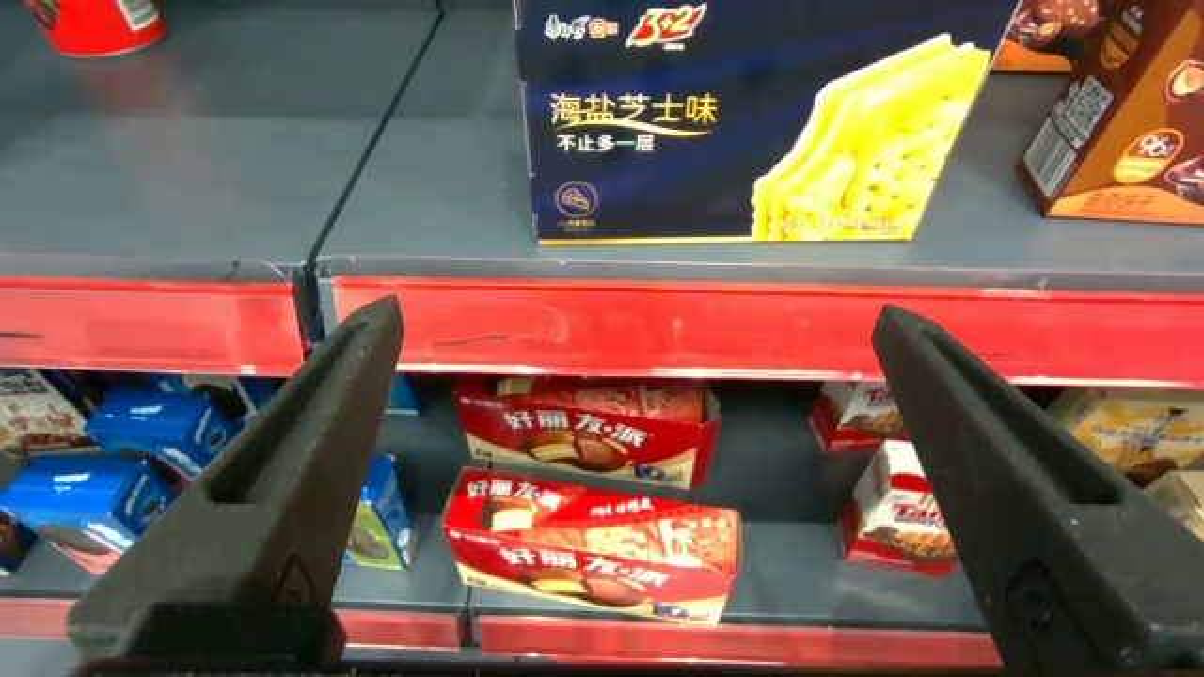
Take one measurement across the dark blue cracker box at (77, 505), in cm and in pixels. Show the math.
True size ≈ 9.0 cm
Opposite edges: (46, 539), (121, 459)
Apparent size = √((121 - 46)² + (539 - 459)²) = 110 px
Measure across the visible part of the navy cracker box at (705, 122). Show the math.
True size ≈ 15.9 cm
Opposite edges: (527, 122), (962, 122)
Apparent size = 962 - 527 = 435 px
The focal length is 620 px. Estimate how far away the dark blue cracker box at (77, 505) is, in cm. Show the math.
Distance from the camera = focal length · true size / apparent size = 620 · 9.0 / 110 = 50.7 cm
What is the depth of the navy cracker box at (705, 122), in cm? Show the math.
Distance from the camera = focal length · true size / apparent size = 620 · 15.9 / 435 = 22.7 cm
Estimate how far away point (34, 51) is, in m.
0.401
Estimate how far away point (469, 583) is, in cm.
58.2
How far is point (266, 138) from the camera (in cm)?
33.1
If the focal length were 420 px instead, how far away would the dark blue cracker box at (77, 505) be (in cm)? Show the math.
Distance from the camera = focal length · true size / apparent size = 420 · 9.0 / 110 = 34.4 cm
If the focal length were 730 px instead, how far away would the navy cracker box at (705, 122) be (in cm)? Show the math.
Distance from the camera = focal length · true size / apparent size = 730 · 15.9 / 435 = 26.7 cm
